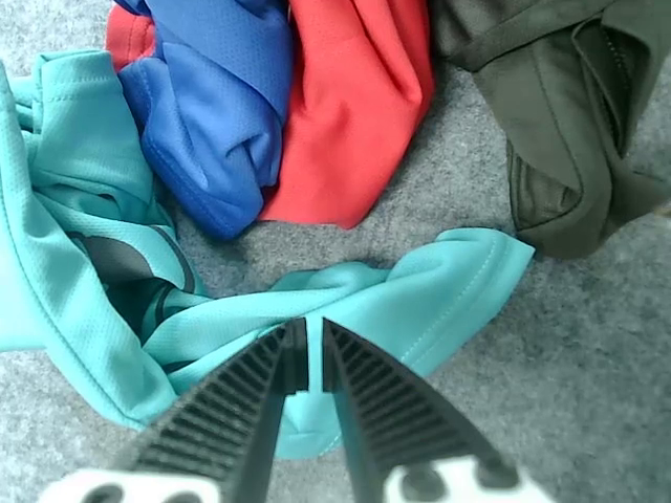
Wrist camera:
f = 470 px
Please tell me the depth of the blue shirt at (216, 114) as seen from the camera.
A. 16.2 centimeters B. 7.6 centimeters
A.
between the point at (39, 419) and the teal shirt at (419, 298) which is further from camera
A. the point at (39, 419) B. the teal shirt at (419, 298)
A.
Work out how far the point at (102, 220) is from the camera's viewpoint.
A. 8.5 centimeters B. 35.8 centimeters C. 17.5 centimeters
C.
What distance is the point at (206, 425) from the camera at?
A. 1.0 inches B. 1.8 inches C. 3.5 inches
C.
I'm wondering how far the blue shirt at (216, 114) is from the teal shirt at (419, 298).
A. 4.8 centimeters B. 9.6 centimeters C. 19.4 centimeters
B.
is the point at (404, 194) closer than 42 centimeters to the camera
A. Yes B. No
A.
